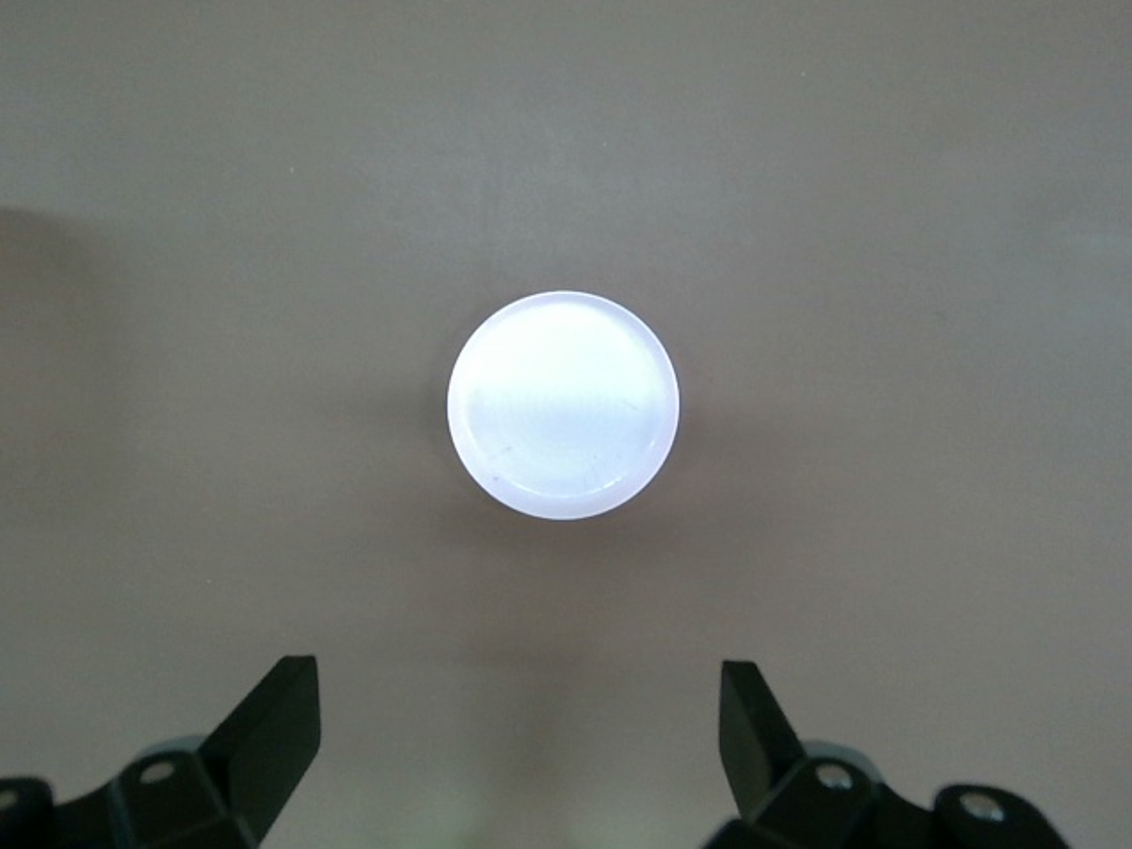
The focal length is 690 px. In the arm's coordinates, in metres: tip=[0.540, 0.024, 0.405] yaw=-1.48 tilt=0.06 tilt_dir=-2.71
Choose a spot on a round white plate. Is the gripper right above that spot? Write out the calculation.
Round white plate: pixel (563, 397)
Spot straight below the gripper: (541, 414)
Error right in the image ≈ 0.017 m
Error up in the image ≈ 0.014 m
Image right, in the arm's axes = (cos(yaw), sin(yaw)) = (cos(-1.48), sin(-1.48)) = (0.091, -0.996)
Image up, in the arm's axes = (-sin(yaw), cos(yaw)) = (0.996, 0.091)
Move = error right × image right + error up × image up = 0.017 × (0.091, -0.996) + 0.014 × (0.996, 0.091) = (0.015, -0.016) m
Goal = tip + move = (0.540, 0.024) + (0.015, -0.016) = (0.555, 0.008) m
Length of the move = √(0.015² + (-0.016)²) = 0.022 m
Lined up (within 0.02 m)? 0.022 ≥ 0.02, so no
